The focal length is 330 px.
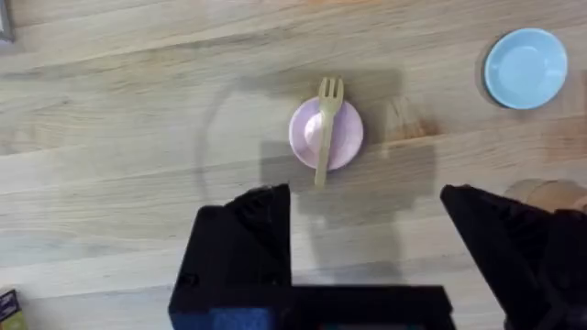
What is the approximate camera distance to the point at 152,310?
415mm

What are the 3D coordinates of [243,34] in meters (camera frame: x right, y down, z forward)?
(-0.051, -0.144, 0.360)

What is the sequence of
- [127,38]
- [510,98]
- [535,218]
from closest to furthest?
[535,218]
[510,98]
[127,38]

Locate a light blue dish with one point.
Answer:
(526,68)

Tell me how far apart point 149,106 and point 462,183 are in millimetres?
361

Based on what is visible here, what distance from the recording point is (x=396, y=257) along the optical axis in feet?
1.265

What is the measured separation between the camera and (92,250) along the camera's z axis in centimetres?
40.8

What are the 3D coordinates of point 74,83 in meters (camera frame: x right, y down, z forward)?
(-0.246, -0.096, 0.379)

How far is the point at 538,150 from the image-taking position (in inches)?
14.09

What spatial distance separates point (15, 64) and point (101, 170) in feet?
0.498

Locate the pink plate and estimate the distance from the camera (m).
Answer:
(341, 145), 0.362 m

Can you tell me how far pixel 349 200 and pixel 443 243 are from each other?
117 mm

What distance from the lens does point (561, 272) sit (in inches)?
5.01

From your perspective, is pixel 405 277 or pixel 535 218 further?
pixel 405 277

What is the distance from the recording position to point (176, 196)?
39.1 cm

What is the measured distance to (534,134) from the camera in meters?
0.356

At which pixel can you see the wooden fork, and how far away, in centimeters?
(325, 127), 35.8 centimeters

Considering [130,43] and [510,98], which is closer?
[510,98]

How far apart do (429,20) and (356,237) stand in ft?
0.808

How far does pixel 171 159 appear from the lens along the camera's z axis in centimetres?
38.5
